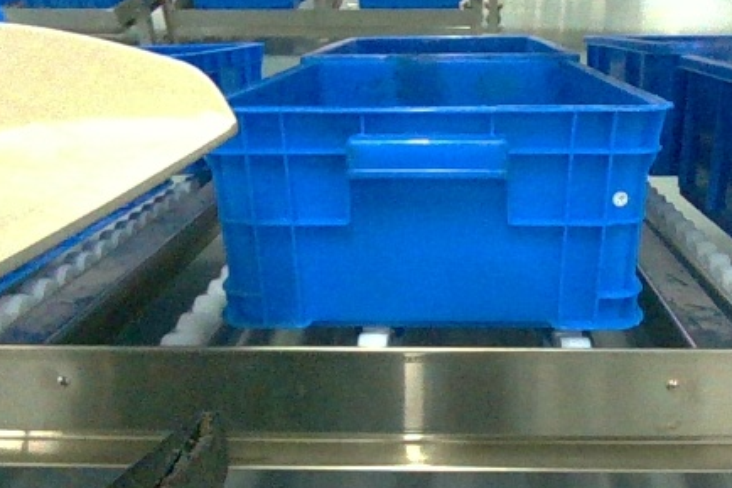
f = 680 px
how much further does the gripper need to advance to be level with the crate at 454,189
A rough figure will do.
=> 364 millimetres.
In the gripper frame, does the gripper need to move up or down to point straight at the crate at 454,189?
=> Down.
